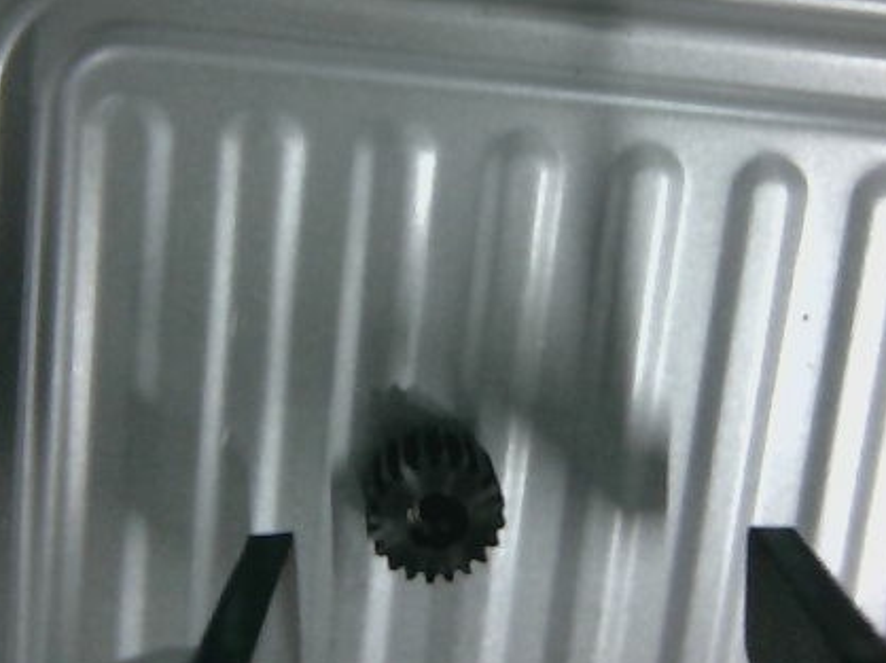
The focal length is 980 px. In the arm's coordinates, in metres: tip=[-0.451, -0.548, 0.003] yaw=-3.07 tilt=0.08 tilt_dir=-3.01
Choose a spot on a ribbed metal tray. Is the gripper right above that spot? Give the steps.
Ribbed metal tray: pixel (81, 238)
Going straight down, the gripper lands at: (516, 569)
Error right in the picture ~ -0.067 m
Error up in the picture ~ 0.057 m
Picture right, in the arm's axes = (cos(yaw), sin(yaw)) = (cos(-3.07), sin(-3.07)) = (-0.997, -0.072)
Picture up, in the arm's axes = (-sin(yaw), cos(yaw)) = (0.072, -0.997)
Move = error right * picture right + error up * picture up = -0.067 * (-0.997, -0.072) + 0.057 * (0.072, -0.997) = (0.071, -0.052) m
New position = tip + move = (-0.451, -0.548) + (0.071, -0.052) = (-0.380, -0.600) m
Length of the move = sqrt(0.071**2 + (-0.052)**2) = 0.088 m
Lined up (within 0.02 m)? 0.088 >= 0.02, so no
